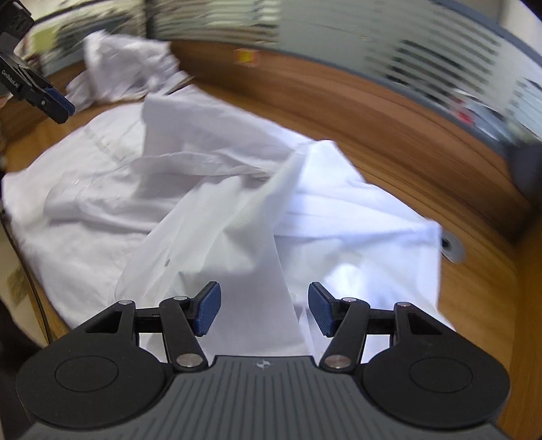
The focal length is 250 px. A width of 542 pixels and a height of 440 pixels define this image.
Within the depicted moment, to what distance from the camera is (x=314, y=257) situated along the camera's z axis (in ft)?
0.904

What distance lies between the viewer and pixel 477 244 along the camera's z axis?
1.035 feet

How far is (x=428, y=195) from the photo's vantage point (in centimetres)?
37.8

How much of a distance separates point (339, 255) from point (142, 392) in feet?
0.865

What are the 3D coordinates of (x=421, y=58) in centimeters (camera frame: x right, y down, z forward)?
(28.6, -29.9, 30.5)

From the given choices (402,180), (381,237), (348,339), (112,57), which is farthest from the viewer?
(112,57)

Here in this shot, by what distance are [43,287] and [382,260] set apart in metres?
0.428

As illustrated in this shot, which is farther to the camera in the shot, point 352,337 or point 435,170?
point 435,170

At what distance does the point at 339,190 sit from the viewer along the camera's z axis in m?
0.342

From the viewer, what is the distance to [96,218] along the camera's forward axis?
299mm

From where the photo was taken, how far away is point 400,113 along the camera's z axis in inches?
14.38

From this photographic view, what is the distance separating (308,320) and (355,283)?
8.2 cm

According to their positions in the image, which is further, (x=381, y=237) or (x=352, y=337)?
(x=381, y=237)

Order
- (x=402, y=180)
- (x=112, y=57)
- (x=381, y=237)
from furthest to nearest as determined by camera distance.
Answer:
(x=112, y=57)
(x=402, y=180)
(x=381, y=237)

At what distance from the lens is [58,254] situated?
267 mm

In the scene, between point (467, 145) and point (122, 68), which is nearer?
point (467, 145)

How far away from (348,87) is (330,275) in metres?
0.354

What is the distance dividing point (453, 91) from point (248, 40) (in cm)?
46.4

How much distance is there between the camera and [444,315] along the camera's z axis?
0.242 meters

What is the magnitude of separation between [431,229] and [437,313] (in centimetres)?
13.7

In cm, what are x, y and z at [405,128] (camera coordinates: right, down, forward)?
(26.0, -17.6, 37.3)

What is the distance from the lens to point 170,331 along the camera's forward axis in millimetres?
71

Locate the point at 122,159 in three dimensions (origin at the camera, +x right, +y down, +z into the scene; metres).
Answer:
(-0.234, -0.119, 0.387)
